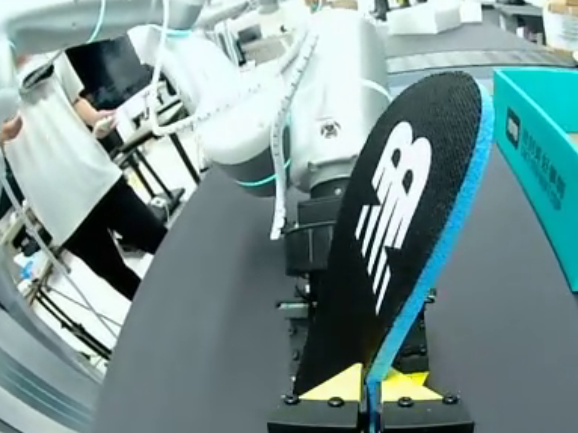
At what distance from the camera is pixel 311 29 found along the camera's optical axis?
0.27 meters

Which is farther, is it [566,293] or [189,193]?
[189,193]

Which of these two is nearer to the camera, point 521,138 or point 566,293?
point 566,293

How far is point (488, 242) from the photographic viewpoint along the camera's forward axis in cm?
33.3

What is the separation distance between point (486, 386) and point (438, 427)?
0.23m

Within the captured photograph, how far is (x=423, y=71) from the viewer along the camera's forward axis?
0.94m

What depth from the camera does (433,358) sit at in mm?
260

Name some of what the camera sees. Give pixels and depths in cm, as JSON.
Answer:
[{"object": "insole", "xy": [396, 224], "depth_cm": 9.7}]

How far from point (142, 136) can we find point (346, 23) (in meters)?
1.67

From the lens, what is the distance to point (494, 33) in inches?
48.17

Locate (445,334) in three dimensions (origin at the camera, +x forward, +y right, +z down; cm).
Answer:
(27.3, 15.3, 11.8)

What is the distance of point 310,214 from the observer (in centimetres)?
23.9

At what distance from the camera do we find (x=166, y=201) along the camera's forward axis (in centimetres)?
247.4

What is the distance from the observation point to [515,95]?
1.139 ft

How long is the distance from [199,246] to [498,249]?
1.547ft

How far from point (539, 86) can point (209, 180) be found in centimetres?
72.7

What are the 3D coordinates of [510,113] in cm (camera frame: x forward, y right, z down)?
(37.8, 32.2, -16.9)

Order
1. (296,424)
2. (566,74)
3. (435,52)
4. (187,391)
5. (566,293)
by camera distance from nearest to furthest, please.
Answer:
(296,424), (566,293), (187,391), (566,74), (435,52)
